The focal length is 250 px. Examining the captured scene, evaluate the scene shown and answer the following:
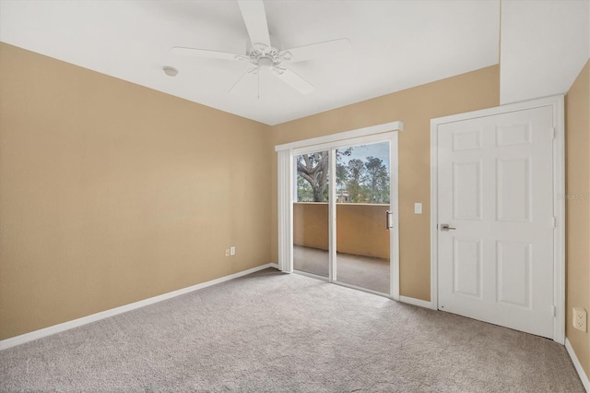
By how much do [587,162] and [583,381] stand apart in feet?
4.82

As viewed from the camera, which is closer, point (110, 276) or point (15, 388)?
point (15, 388)

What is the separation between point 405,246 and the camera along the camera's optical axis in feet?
9.86

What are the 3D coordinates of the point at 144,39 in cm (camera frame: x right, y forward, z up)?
(-127, 209, 133)

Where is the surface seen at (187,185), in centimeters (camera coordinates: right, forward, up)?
(-145, 335, 14)

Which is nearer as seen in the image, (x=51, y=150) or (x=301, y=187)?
(x=51, y=150)

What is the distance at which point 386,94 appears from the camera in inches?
123

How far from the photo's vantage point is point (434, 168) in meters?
2.77

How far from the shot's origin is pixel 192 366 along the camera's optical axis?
189cm

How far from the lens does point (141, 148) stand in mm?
2924

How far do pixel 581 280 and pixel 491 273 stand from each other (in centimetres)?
69

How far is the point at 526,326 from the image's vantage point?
2.28m

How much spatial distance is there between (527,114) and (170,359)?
12.3 feet

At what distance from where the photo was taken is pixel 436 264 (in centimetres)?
277

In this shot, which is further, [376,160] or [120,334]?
[376,160]

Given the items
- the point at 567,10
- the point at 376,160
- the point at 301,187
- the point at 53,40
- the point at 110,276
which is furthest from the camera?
the point at 301,187

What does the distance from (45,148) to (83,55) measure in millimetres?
930

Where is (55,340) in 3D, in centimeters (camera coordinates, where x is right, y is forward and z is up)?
(-214, 221, -129)

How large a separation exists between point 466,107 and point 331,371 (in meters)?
2.79

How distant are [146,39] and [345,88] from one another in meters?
2.06

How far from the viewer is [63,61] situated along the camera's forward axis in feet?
7.87

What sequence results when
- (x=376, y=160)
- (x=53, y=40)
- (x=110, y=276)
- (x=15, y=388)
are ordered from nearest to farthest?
(x=15, y=388), (x=53, y=40), (x=110, y=276), (x=376, y=160)

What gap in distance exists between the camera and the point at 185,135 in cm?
332
